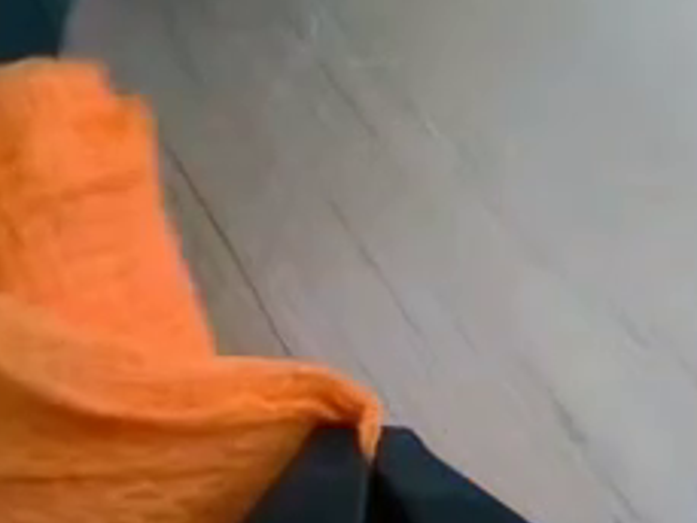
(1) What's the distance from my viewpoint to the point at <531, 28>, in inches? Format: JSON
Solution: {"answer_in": 6.6}
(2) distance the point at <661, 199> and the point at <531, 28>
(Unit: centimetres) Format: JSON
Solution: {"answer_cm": 3.6}
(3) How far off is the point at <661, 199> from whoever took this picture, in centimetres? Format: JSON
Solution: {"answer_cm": 15.4}
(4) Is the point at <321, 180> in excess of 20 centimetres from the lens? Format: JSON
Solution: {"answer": false}
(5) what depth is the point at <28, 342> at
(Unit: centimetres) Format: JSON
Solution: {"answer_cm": 9.4}
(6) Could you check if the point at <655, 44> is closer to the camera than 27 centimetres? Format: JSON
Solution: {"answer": true}
